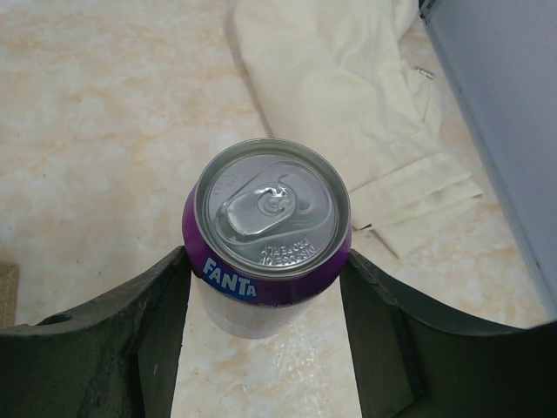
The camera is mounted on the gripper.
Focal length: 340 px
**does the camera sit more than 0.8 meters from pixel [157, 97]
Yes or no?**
no

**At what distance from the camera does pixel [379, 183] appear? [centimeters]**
32.1 centimeters

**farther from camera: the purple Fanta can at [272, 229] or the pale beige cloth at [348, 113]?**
the pale beige cloth

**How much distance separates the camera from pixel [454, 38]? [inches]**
19.3 inches

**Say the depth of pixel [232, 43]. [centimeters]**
40.5 centimeters

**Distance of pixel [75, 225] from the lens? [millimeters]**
300 millimeters

